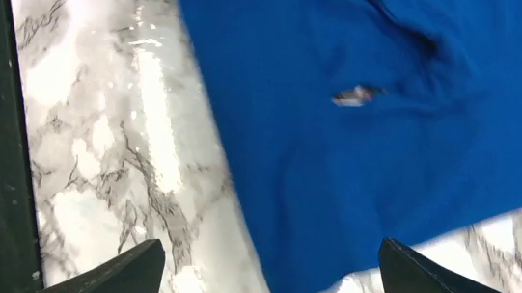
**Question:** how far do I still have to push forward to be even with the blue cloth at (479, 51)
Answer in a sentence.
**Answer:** The blue cloth at (479, 51) lies ahead of the gripper tips, along the gripper axis, by 15.6 cm.

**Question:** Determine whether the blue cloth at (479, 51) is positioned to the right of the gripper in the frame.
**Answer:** yep

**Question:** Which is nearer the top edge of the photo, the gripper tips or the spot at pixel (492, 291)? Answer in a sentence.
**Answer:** The gripper tips are nearer the top of the photo than the spot at pixel (492, 291).

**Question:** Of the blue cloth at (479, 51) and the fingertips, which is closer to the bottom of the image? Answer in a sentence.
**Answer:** The fingertips are closer to the bottom edge than the blue cloth at (479, 51).

